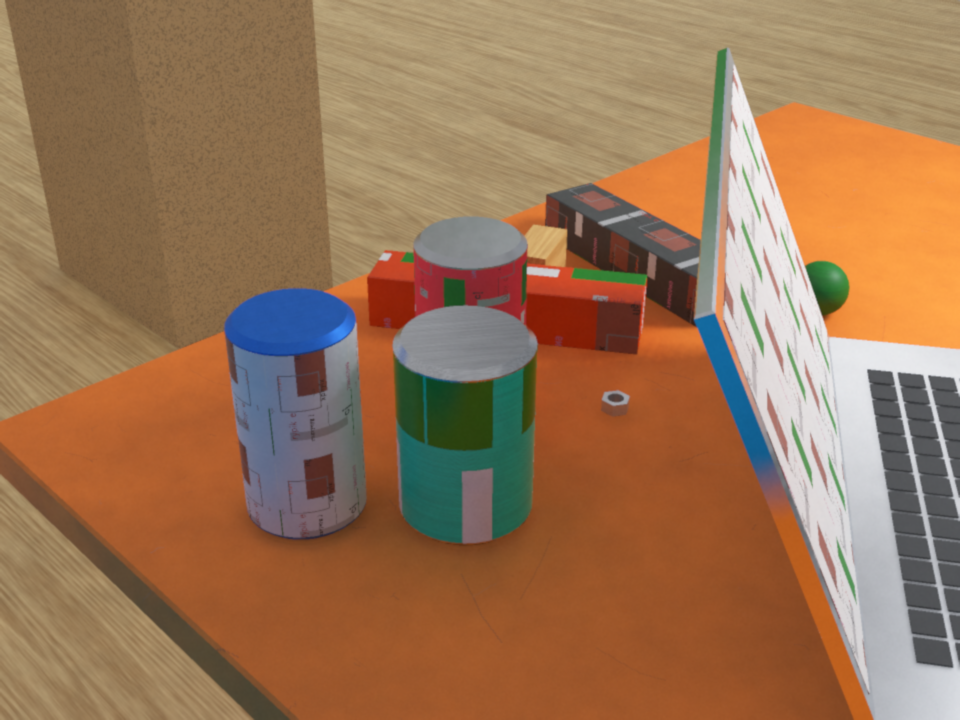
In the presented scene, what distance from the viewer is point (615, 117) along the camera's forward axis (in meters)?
3.38

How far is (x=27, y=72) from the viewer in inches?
88.52

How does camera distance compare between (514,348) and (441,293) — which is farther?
(441,293)

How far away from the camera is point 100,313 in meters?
2.33

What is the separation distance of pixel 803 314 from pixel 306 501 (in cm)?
30.5

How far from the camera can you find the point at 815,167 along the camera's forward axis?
3.568ft

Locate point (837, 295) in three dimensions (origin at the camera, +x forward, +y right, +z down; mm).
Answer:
(812, 253, -46)

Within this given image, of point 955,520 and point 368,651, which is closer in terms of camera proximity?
point 368,651

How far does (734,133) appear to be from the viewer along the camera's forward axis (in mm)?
604

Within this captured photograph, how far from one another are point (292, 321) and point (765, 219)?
0.26 meters

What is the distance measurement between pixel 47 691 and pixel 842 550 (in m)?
1.22

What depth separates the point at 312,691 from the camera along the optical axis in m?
0.53

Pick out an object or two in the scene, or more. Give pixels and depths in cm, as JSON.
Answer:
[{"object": "box", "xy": [629, 243], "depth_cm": 85.7}, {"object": "ball", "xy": [828, 285], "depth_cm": 81.0}]

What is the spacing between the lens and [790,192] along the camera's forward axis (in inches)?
40.74

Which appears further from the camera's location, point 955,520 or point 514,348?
point 955,520

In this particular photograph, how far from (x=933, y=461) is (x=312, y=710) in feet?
1.24

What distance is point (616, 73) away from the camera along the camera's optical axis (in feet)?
12.31

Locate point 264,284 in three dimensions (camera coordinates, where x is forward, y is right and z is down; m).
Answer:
(2.295, -0.430, -0.151)
